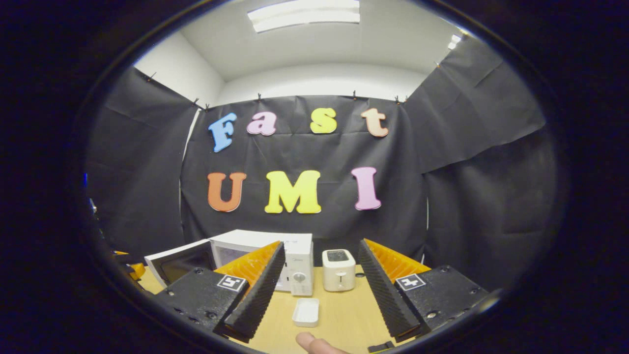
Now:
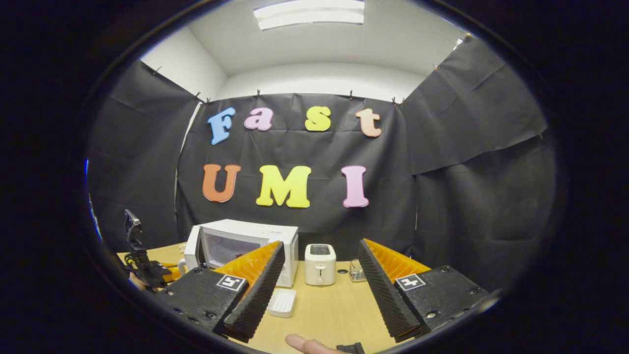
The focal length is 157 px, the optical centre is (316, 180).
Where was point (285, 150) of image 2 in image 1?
[292, 155]
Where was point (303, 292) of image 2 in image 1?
[324, 300]
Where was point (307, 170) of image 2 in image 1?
[316, 174]
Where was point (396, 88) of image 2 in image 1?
[399, 87]
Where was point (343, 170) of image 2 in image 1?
[353, 172]
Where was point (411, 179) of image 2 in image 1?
[420, 178]
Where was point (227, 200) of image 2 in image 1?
[235, 209]
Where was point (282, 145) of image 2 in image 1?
[288, 150]
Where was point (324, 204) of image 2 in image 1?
[335, 208]
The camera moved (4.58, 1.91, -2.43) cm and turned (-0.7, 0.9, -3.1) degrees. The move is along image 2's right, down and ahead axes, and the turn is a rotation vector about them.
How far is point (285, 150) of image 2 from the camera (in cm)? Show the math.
Same point in image 1: (292, 155)
Lens distortion: small
With the camera's turn undone = (292, 155) rotated by (0.7, -0.9, 3.1) degrees = (291, 152)
Shift in x = 291 - 285 = 6 px, too small to triangulate
Depth: about 105.3 cm
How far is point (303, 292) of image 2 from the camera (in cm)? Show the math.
Same point in image 1: (324, 300)
Lens distortion: too large to triangulate
Depth: about 44.2 cm
